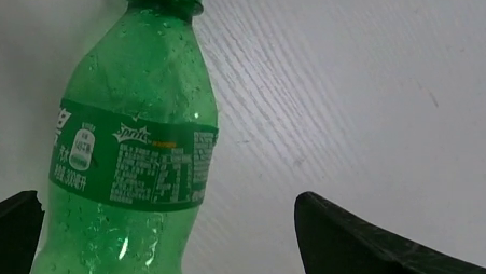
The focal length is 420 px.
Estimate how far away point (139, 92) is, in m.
0.144
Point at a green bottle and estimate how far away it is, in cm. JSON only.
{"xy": [138, 118], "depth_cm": 14.0}
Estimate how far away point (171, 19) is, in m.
0.158
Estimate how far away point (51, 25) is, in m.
0.173
